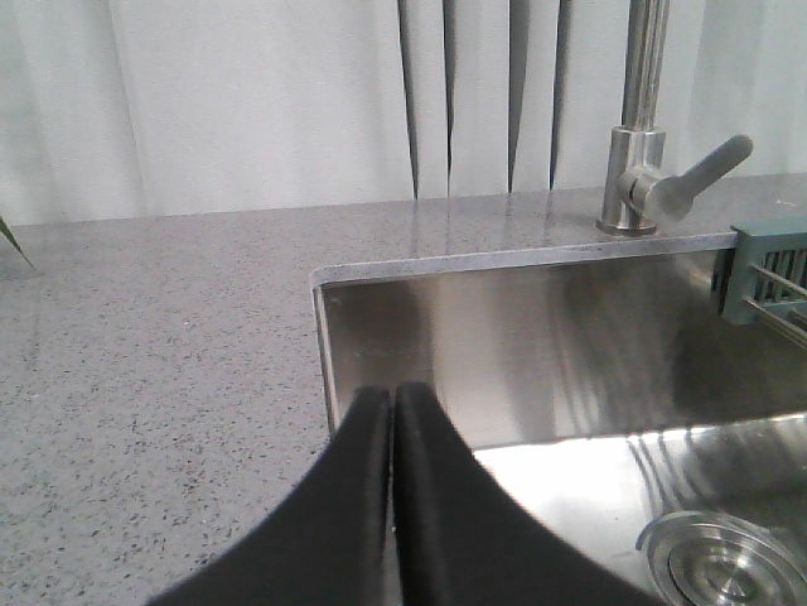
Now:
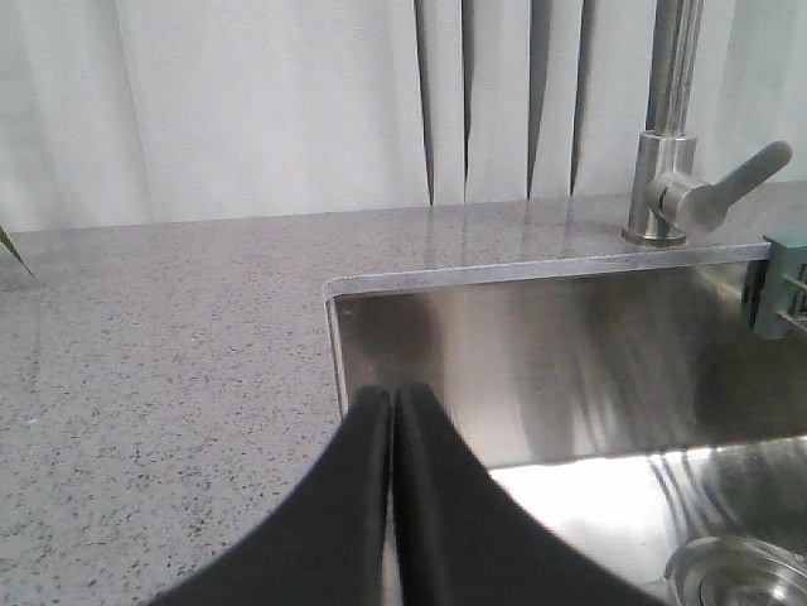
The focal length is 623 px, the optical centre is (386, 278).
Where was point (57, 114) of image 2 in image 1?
[53, 111]
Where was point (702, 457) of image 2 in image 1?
[677, 438]
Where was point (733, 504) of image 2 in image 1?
[705, 481]
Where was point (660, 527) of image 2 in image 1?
[636, 503]
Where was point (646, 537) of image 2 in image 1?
[620, 512]
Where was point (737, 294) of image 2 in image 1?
[706, 282]
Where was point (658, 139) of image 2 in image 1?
[629, 133]
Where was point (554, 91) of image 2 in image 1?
[533, 88]
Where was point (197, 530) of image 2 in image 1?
[190, 488]
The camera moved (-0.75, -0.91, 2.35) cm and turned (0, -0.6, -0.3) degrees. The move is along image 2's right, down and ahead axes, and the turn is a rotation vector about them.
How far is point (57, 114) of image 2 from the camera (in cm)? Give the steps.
Match in image 1: (53, 111)
Lens distortion: small
Corrected for the turn = (53, 111) rotated by (0, 0.6, 0.3) degrees = (62, 110)
Parallax in x = 62 - 57 = 5 px, too small to triangulate
Estimated depth: about 57.0 cm
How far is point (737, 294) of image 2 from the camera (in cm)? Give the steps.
Match in image 1: (706, 282)
Lens distortion: small
Corrected for the turn = (706, 282) rotated by (0, 0.6, 0.3) degrees = (714, 284)
Parallax in x = 714 - 737 = -23 px
Pixels from centre = 714 - 386 = 328 px
Depth = (focal length * move right - pixels from centre * move ahead) / parallax = (623 * (-0.75) - 328 * 2.35) / (-23) = (-467.25 - 770.8) / (-23) = -1238.05 / (-23) = 53.8 cm
